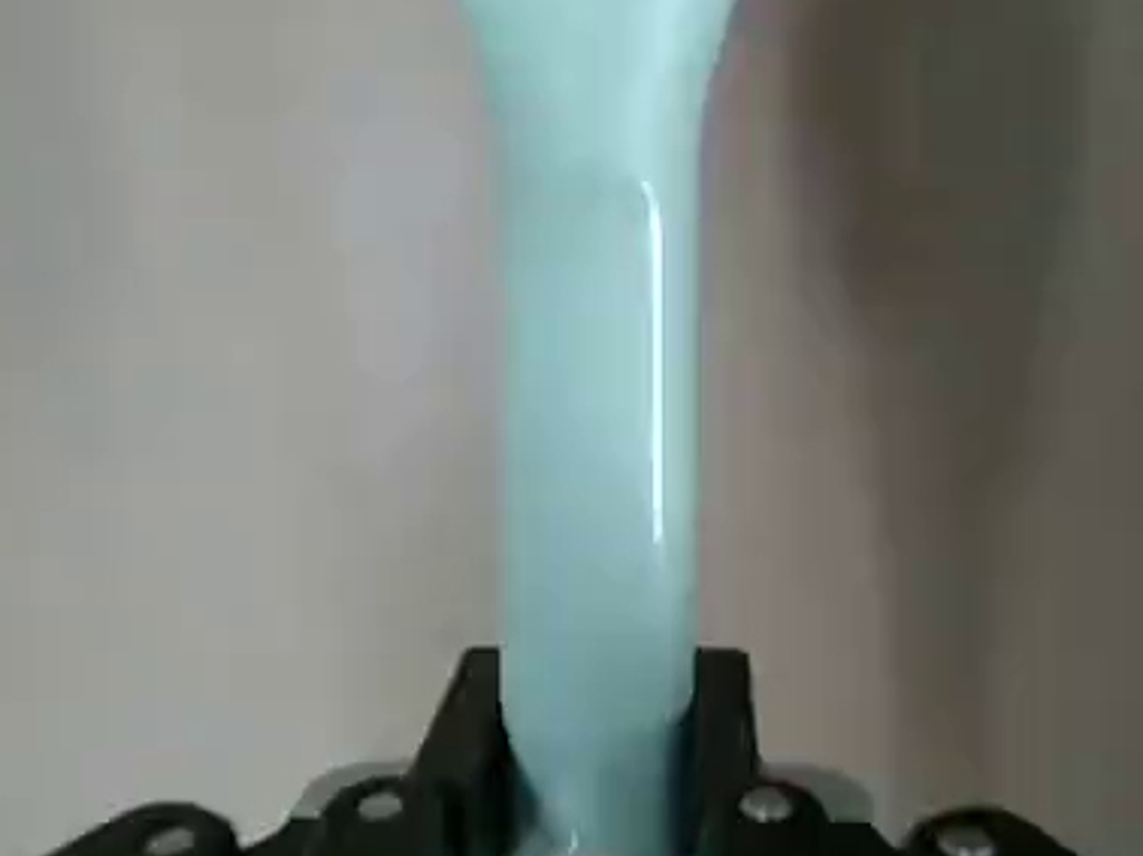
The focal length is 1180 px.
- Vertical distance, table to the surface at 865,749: 0 cm.
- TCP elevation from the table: 14 cm.
